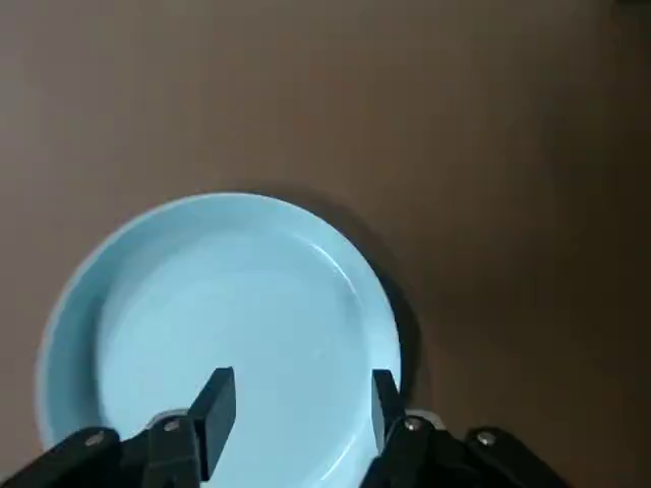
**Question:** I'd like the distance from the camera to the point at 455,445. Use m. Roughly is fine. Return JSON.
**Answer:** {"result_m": 0.10}

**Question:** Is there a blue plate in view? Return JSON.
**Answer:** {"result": true}

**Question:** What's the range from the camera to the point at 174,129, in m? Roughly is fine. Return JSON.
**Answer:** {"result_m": 0.24}

